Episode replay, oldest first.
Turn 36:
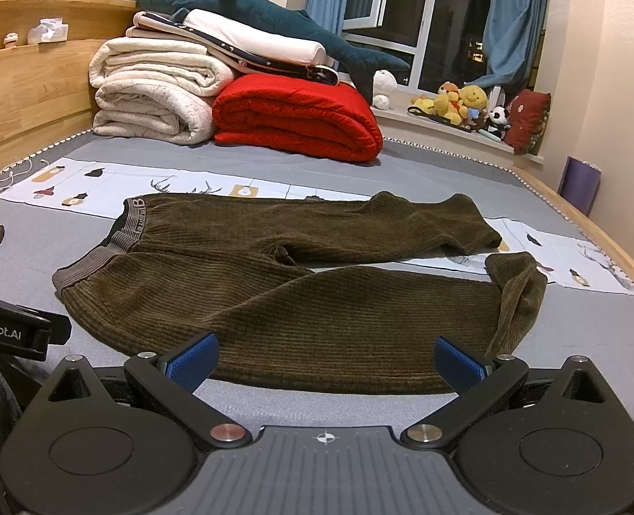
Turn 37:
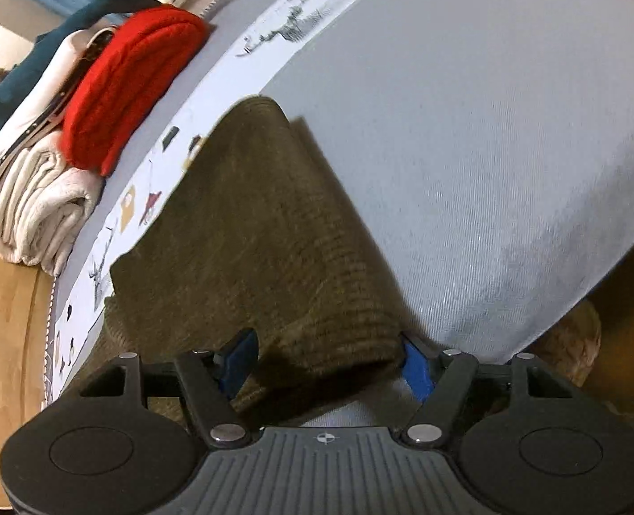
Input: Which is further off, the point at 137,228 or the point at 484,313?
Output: The point at 137,228.
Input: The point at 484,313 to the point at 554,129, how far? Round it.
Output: 10 cm.
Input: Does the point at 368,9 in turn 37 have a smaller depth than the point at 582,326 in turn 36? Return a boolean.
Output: True
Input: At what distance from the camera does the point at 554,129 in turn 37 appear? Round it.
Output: 13 cm.
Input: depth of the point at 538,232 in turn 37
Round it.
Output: 12 cm.
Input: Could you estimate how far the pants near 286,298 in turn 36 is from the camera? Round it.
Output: 42 cm.
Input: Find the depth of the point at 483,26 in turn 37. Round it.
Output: 17 cm.
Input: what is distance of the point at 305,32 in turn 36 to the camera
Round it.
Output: 104 cm.
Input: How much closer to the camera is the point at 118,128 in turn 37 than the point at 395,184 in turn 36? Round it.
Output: 25 cm.
